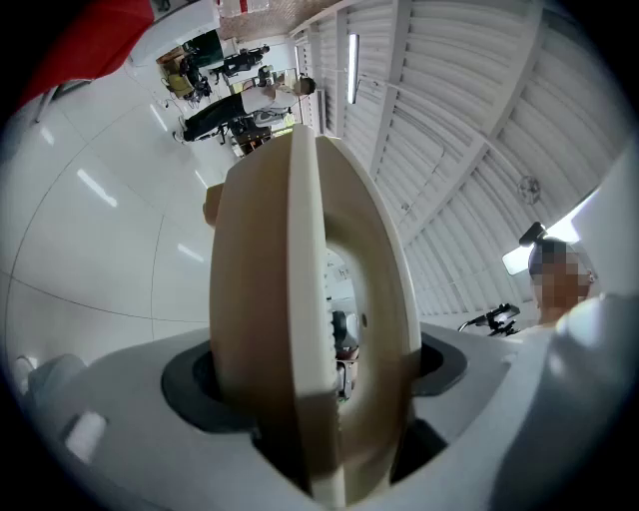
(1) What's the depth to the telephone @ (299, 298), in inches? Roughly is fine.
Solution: 2in or so.
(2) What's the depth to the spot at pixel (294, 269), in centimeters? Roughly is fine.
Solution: 5cm or so.
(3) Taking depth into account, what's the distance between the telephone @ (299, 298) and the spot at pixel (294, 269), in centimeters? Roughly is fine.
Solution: 1cm or so.
